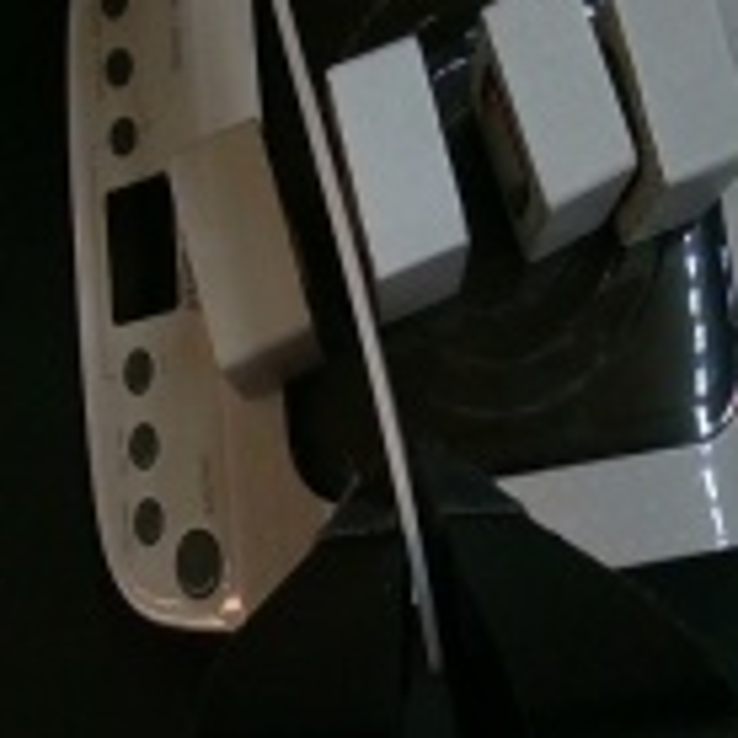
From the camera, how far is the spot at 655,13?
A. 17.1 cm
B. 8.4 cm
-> A
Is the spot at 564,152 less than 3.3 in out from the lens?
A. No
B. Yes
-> A
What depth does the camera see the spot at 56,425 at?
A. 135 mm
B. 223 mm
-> B
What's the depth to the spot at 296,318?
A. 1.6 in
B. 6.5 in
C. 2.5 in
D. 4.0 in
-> B
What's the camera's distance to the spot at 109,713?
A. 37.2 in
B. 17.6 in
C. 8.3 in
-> C
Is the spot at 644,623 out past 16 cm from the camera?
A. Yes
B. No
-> B
